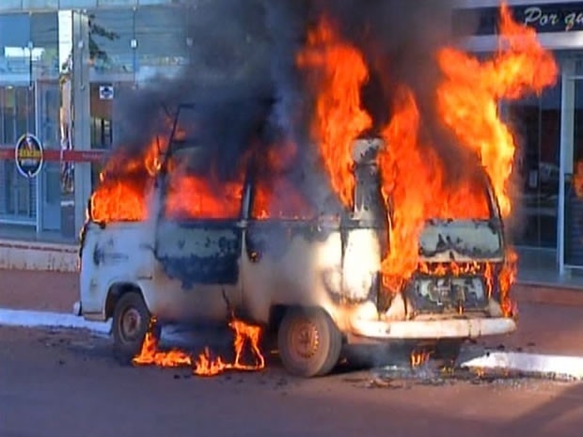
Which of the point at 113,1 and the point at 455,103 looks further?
the point at 113,1

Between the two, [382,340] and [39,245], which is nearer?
[382,340]

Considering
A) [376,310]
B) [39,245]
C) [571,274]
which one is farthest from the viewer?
[39,245]

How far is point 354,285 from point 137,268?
2498 millimetres

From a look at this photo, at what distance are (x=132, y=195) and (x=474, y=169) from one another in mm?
3404

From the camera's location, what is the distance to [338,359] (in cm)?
1252

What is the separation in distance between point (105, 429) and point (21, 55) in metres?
17.8

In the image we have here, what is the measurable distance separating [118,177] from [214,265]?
184 centimetres

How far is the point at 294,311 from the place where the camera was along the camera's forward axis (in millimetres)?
12539

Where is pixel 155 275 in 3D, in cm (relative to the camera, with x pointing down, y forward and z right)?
(53, 1344, -127)

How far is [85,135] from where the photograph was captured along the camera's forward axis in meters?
25.8

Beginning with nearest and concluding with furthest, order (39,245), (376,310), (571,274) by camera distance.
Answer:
1. (376,310)
2. (571,274)
3. (39,245)

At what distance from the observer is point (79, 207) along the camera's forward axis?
1014 inches

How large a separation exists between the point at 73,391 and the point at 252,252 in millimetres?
1973

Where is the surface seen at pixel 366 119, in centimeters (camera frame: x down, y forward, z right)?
(-87, 1277, 66)

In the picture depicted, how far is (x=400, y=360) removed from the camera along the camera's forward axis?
1298cm

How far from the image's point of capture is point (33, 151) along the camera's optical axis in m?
25.7

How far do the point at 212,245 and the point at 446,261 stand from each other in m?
2.17

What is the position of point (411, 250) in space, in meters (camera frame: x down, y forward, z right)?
(0.27, 12.06, 1.00)

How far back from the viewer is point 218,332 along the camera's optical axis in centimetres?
1338

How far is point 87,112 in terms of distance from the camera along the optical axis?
25750mm

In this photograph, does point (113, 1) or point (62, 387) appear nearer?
point (62, 387)

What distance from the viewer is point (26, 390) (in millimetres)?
12133
